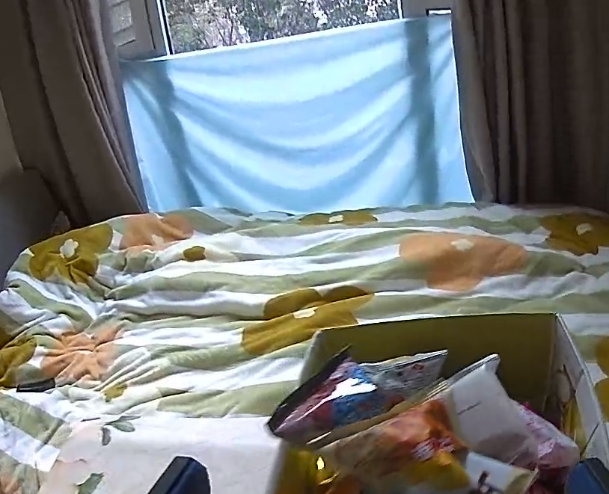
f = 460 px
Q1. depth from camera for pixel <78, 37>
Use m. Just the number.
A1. 1.37

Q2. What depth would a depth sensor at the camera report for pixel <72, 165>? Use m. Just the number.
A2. 1.61

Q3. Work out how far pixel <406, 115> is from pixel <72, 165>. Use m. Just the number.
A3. 1.25

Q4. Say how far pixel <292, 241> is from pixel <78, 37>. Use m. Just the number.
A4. 1.09

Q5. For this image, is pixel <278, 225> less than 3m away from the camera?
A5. yes

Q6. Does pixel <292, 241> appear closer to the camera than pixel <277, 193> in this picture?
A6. yes

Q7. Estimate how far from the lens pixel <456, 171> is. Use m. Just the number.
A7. 1.58

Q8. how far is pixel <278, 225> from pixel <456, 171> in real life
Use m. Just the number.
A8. 0.67

